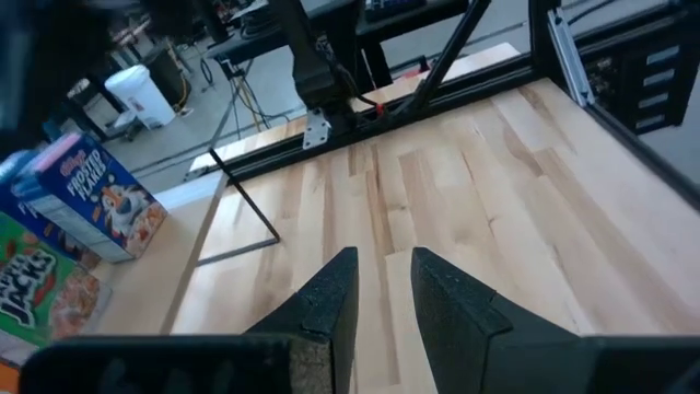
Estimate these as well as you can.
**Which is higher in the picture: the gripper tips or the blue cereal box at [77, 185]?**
the blue cereal box at [77, 185]

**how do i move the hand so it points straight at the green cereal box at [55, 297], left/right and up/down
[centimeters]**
left: 26 cm and down: 12 cm

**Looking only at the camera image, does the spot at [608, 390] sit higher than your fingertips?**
no

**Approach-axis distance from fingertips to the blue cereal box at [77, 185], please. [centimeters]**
22 cm

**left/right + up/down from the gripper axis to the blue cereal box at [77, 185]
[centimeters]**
left: 27 cm and down: 4 cm

